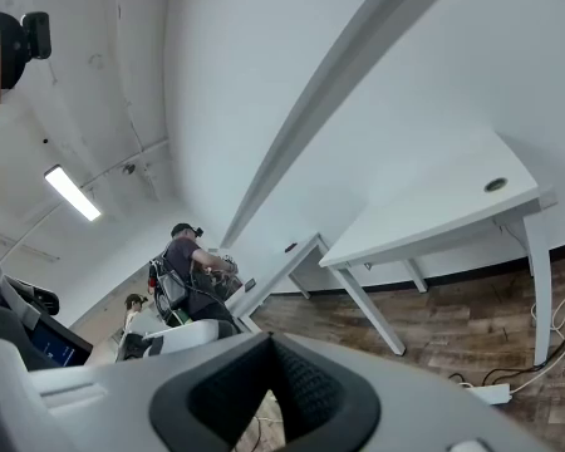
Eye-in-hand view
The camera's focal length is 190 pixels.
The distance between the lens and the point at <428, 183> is 0.66 m.
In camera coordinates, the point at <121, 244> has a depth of 2.88 m.
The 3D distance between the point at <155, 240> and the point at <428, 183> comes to 4.00 m.
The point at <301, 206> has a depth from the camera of 1.60 m.
